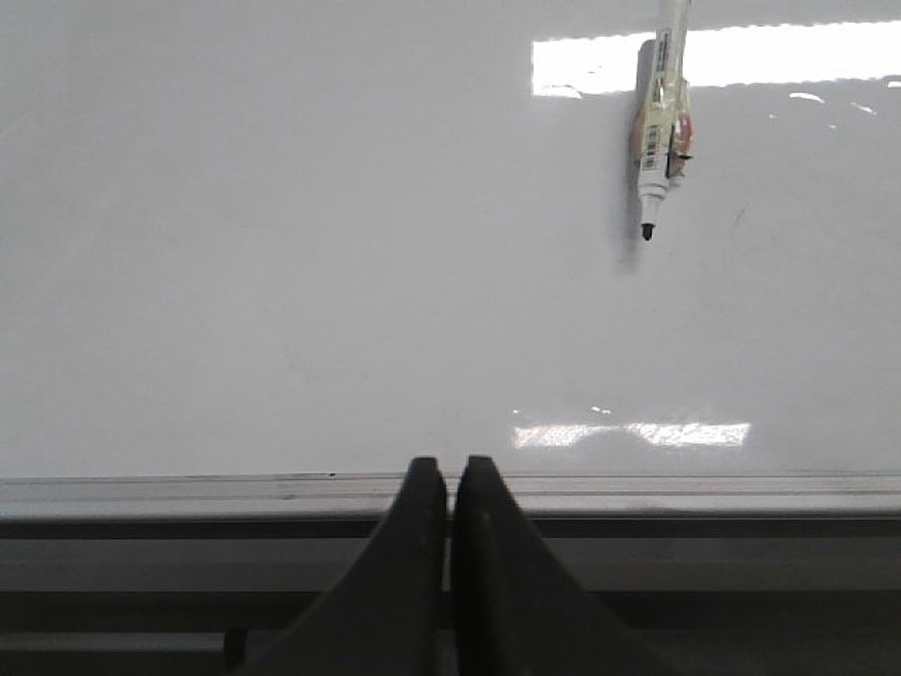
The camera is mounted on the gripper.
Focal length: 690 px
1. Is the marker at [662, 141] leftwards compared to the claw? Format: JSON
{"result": false}
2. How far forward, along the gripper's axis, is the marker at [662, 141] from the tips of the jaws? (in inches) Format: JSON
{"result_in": 9.8}
